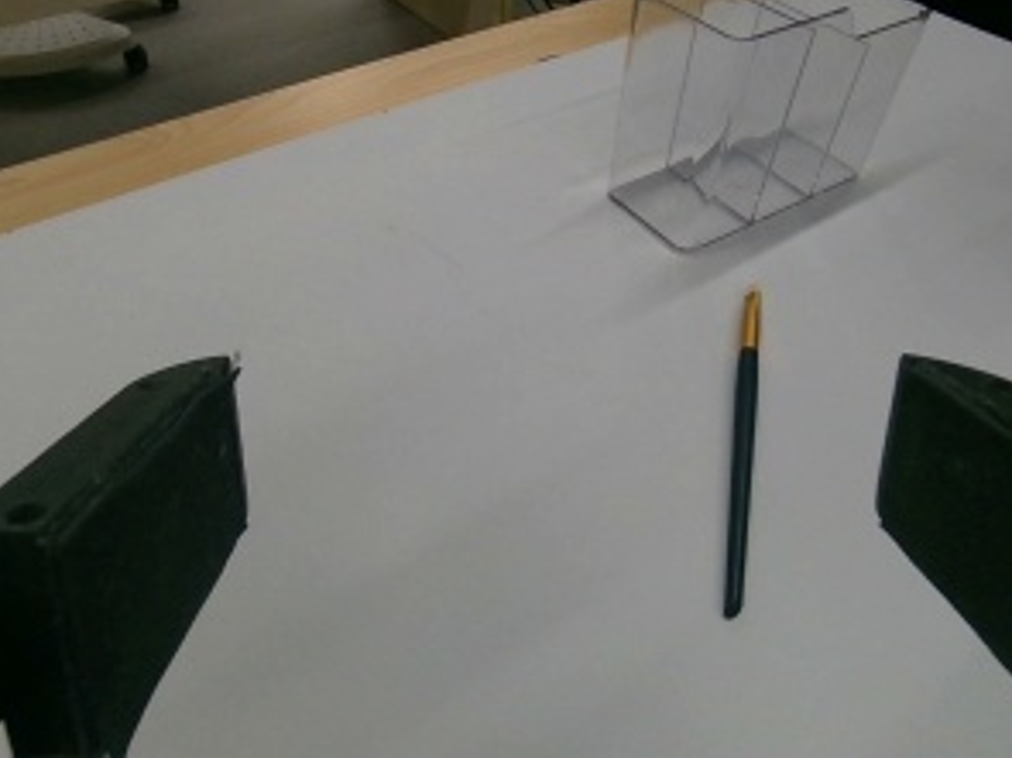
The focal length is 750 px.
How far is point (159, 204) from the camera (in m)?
0.363
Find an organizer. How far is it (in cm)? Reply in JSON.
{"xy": [773, 46], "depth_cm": 27.7}
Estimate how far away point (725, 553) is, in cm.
23.7
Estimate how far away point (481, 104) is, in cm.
43.0
